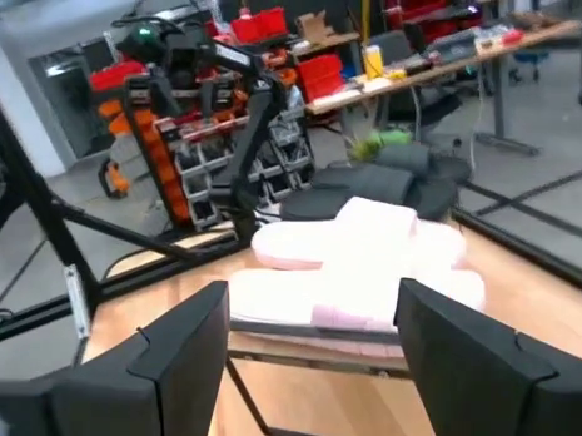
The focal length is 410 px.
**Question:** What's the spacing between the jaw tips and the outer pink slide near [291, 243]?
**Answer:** 394 millimeters.

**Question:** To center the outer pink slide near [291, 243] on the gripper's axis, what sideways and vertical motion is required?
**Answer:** Right 12 millimeters and down 139 millimeters.

